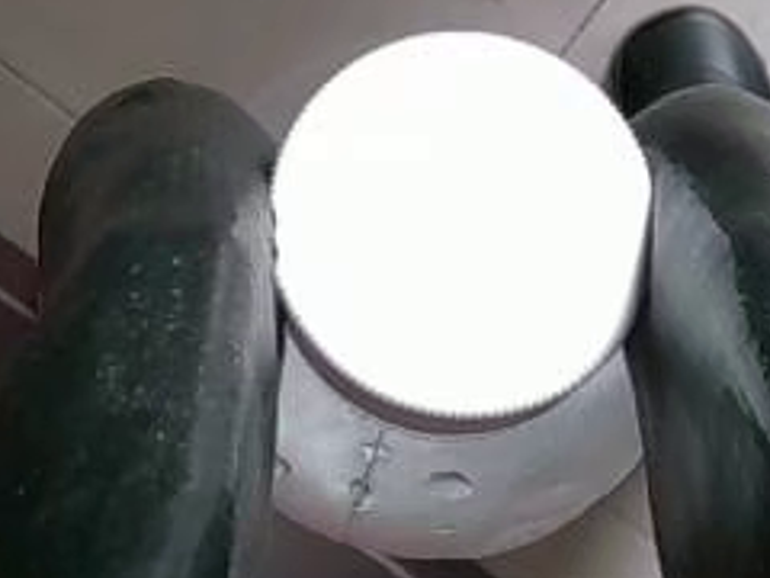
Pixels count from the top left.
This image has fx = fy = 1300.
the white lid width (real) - 2.5 cm.
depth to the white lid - 9.1 cm.
